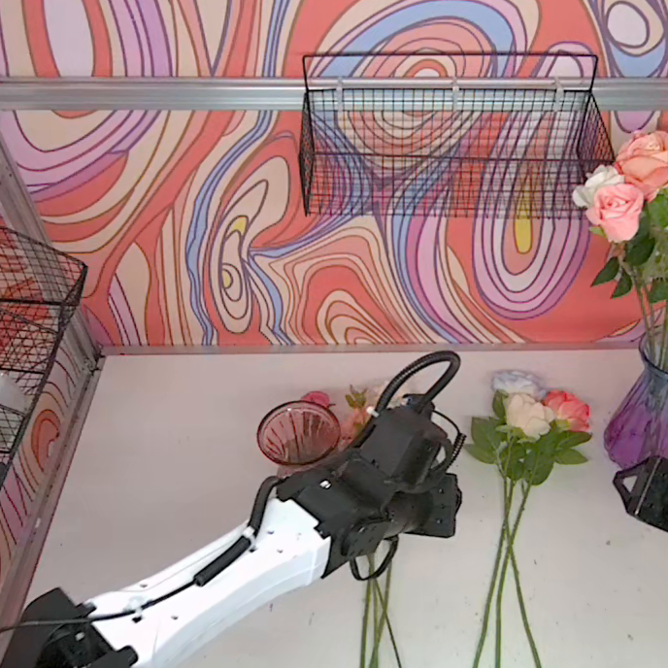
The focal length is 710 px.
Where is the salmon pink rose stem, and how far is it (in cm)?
(649, 160), 77.9 cm
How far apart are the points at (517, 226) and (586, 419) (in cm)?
32.0
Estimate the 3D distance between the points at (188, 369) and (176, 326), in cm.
7.9
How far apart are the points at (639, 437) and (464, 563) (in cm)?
31.1
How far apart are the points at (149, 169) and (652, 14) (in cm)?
70.2
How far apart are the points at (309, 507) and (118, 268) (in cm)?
74.8
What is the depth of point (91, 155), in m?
0.998
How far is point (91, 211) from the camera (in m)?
1.062
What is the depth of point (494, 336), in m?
1.274
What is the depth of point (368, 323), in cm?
124.6
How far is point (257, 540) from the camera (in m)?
0.536
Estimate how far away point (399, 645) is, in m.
0.892
